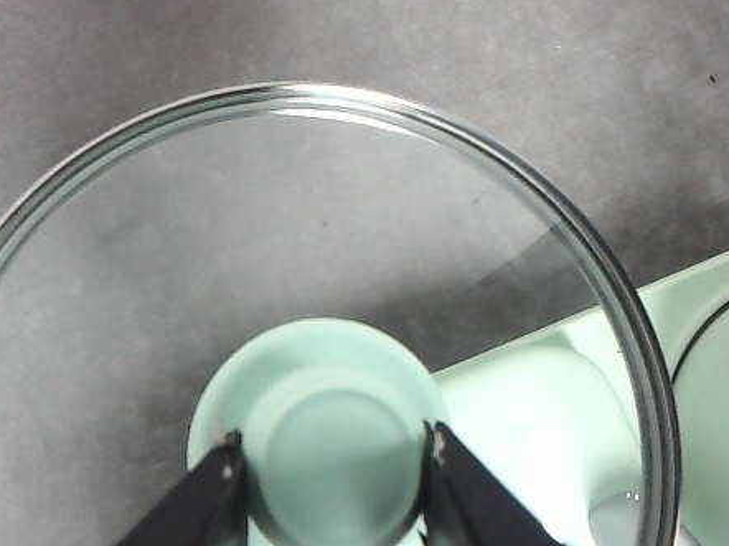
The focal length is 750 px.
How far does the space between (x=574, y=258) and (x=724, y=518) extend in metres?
0.170

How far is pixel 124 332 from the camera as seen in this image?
1.139 feet

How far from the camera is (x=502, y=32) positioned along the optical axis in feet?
1.309

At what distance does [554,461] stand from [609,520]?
0.087 ft

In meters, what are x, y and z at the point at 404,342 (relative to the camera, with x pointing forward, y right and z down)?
(0.367, 0.020, 0.034)

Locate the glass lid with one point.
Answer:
[126,371]

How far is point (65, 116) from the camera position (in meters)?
0.358

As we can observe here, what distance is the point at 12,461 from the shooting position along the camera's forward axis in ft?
1.086

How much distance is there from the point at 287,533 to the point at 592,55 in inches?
13.99

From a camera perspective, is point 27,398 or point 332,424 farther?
point 27,398

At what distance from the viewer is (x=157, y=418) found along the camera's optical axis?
34.3cm

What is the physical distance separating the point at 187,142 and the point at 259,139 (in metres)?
0.035

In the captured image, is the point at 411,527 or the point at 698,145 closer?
the point at 411,527

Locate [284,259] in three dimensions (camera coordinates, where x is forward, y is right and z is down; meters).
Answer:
(0.364, -0.039, -0.006)

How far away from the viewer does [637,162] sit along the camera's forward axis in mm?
397

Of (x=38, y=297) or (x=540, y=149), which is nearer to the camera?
(x=38, y=297)

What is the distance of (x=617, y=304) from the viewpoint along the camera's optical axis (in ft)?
0.540

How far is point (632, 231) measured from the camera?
0.391 m
